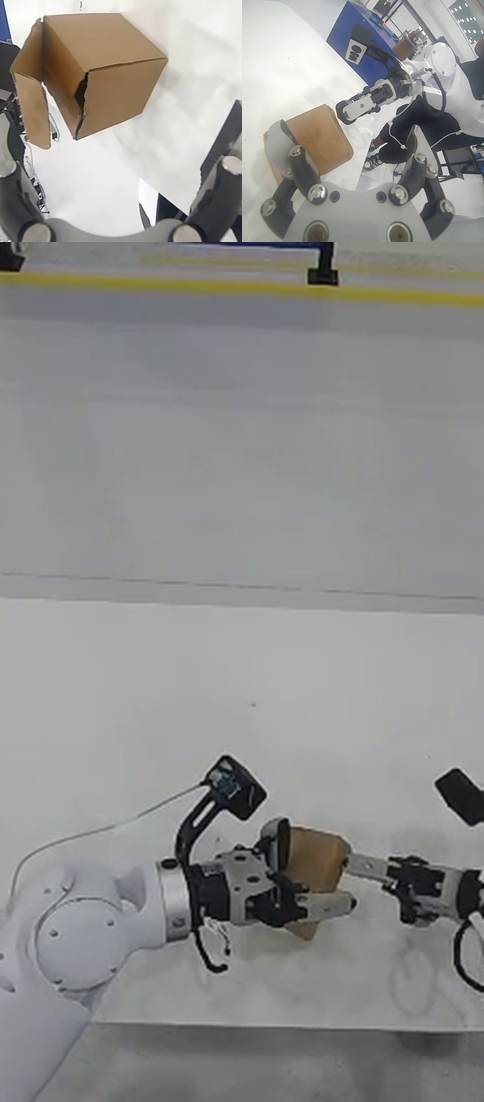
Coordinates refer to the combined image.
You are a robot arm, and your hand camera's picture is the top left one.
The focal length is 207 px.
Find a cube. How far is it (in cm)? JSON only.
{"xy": [103, 73], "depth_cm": 14.8}
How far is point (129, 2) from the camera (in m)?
0.202
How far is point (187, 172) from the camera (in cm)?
20.1
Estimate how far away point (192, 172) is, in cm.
19.6
